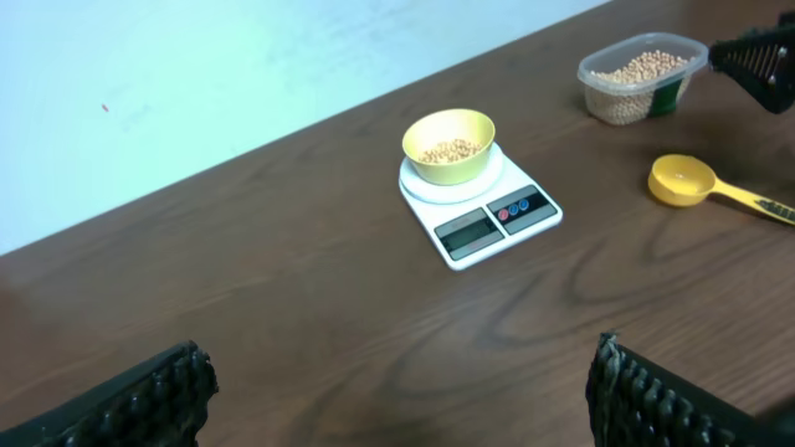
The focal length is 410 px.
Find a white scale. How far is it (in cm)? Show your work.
Pixel: (478, 215)
Edges: (420, 220), (522, 171)
Size in pixels = √((522 − 420)² + (220 − 171)²) = 113 px
Real size ≈ 15.0 cm
Distance = focal length × real size / size in pixels = 410 × 15.0 / 113 = 54.4 cm
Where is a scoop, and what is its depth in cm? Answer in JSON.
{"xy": [683, 179], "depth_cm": 45.7}
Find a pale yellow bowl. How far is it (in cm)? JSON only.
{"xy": [456, 123], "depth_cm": 55.6}
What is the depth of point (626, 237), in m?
0.450
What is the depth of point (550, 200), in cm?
48.9
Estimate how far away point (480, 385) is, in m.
0.371
